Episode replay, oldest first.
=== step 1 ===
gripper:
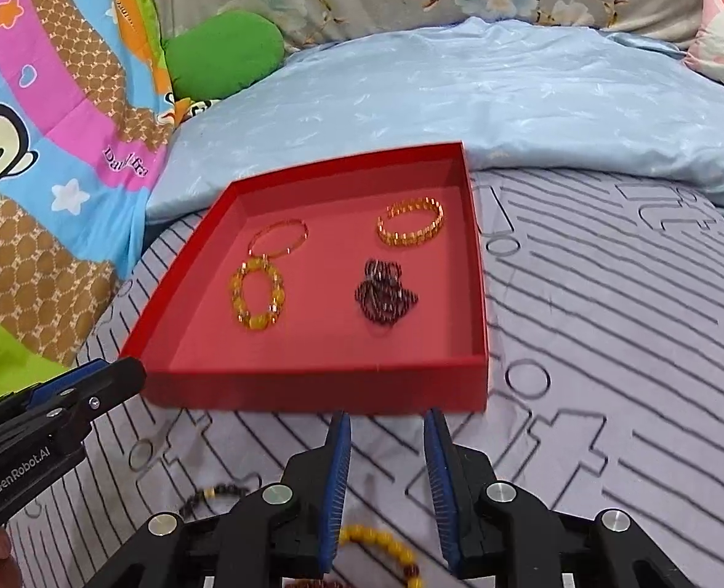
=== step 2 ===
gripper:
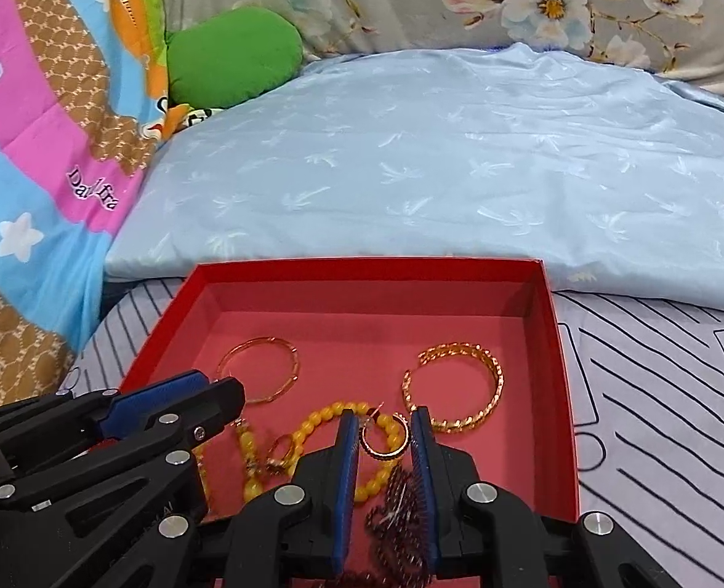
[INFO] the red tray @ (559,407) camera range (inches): 6
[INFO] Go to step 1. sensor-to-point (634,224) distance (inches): 10
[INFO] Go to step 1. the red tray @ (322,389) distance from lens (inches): 7
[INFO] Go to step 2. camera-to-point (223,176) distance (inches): 16
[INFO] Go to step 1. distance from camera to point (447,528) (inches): 3
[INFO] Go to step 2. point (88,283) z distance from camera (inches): 13
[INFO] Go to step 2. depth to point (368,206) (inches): 12
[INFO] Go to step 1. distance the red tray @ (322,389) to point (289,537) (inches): 5
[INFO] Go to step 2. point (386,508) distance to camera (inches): 6
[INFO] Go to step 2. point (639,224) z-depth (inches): 10
